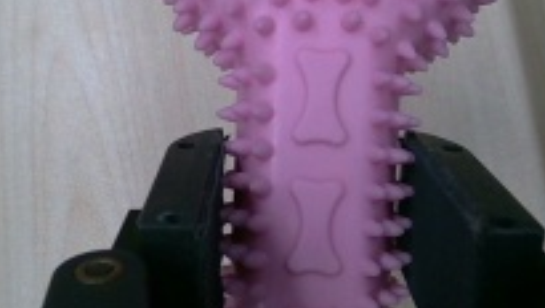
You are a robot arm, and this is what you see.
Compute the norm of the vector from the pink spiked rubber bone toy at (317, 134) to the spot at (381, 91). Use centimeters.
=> approximately 1.1 centimeters
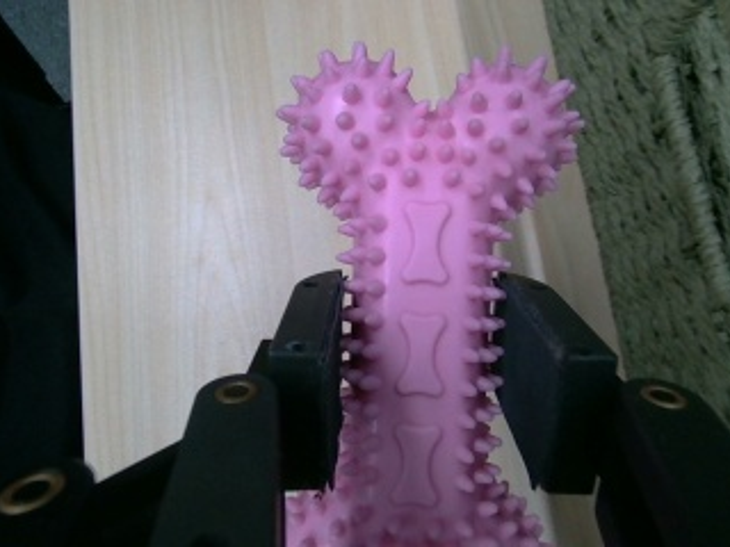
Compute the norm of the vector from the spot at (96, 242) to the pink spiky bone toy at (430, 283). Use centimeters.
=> approximately 21.3 centimeters
